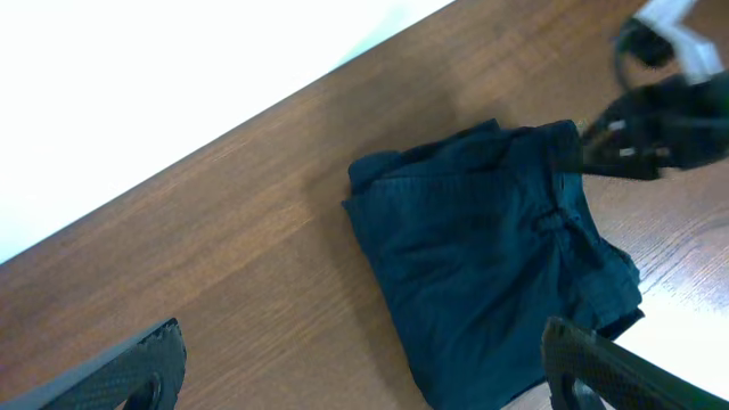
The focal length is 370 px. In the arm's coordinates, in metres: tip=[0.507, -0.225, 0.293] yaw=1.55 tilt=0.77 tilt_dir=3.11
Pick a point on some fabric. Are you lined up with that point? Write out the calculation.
Fabric: at (492, 257)
Where the gripper would land if it went straight down: (360, 329)
Gap right in the picture ≈ 0.139 m
Gap up in the picture ≈ 0.074 m
Picture right, in the arm's axes = (cos(yaw), sin(yaw)) = (cos(1.55), sin(1.55)) = (0.021, 1.000)
Picture up, in the arm's axes = (-sin(yaw), cos(yaw)) = (-1.000, 0.021)
Move = gap right * picture right + gap up * picture up = 0.139 * (0.021, 1.000) + 0.074 * (-1.000, 0.021) = (-0.071, 0.141) m
Target = tip + move = (0.507, -0.225) + (-0.071, 0.141) = (0.436, -0.084) m
Length of the move = sqrt((-0.071)^2 + 0.141^2) = 0.158 m
Lined up (within 0.02 m)? 0.158 >= 0.02, so no
